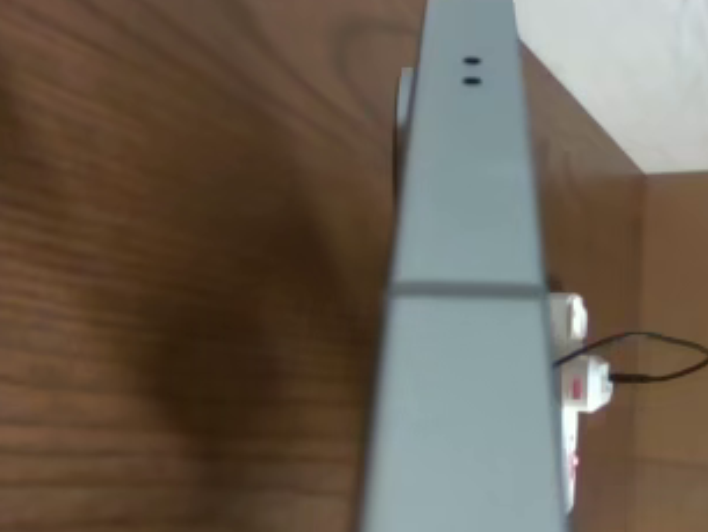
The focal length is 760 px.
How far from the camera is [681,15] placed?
0.56 m

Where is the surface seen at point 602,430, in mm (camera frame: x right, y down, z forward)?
(305, 202, 893)

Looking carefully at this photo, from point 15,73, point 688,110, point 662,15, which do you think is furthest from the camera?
point 688,110

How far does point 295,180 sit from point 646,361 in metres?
0.82

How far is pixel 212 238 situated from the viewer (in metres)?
0.33

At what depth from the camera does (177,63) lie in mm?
311

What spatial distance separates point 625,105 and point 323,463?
562mm

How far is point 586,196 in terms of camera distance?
817 mm

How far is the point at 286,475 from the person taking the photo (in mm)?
373

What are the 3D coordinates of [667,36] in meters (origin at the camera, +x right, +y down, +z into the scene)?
(0.259, -0.190, 0.598)

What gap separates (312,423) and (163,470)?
98mm

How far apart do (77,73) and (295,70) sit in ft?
0.41

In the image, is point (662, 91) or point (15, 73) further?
point (662, 91)

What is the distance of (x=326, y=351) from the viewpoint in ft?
1.31

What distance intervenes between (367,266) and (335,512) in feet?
0.45

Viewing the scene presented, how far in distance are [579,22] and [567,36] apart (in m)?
0.03

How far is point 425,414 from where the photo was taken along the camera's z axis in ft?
0.24

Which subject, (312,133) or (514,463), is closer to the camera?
(514,463)

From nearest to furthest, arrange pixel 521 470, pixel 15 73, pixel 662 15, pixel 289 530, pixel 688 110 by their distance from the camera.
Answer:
1. pixel 521 470
2. pixel 15 73
3. pixel 289 530
4. pixel 662 15
5. pixel 688 110

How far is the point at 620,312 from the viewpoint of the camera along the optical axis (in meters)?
0.97

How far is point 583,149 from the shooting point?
31.68 inches

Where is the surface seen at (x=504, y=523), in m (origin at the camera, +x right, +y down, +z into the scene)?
(0.013, 0.023, 0.065)

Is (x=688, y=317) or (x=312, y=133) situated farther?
(x=688, y=317)
